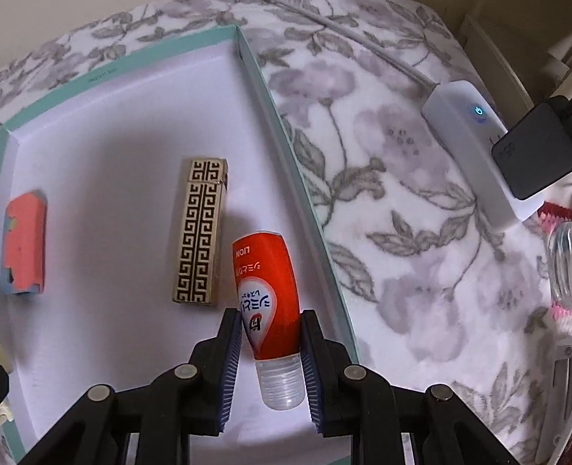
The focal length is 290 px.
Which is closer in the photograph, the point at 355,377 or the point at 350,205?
the point at 355,377

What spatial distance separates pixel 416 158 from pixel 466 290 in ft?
0.311

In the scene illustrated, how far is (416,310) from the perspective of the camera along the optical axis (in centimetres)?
15.3

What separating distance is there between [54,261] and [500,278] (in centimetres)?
30.6

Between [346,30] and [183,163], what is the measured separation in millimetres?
198

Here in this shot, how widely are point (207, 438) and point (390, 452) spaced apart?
0.122 m

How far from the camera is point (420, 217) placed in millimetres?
171

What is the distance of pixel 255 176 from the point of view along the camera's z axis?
170 millimetres

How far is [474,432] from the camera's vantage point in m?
0.046

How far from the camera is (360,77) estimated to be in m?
0.204

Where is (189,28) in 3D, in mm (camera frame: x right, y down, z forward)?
(-90, -201, 220)

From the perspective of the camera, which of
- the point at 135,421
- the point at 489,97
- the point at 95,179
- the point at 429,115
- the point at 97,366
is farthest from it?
the point at 489,97

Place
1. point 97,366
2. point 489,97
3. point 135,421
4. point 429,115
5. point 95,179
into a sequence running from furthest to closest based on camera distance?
1. point 489,97
2. point 429,115
3. point 95,179
4. point 97,366
5. point 135,421

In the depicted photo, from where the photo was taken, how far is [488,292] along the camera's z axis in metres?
0.158

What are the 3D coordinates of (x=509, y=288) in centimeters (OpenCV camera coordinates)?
(16.1, 3.8, 15.9)

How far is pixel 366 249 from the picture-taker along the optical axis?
0.163 metres

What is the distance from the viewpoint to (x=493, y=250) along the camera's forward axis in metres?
0.167

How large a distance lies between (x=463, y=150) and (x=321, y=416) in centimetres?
19.4

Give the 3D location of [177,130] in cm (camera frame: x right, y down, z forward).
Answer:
(-7.3, -7.0, 17.8)

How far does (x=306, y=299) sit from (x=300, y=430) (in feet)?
0.239

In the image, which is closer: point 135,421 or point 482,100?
point 135,421

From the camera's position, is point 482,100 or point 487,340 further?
point 482,100

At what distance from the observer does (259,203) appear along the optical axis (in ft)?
0.542
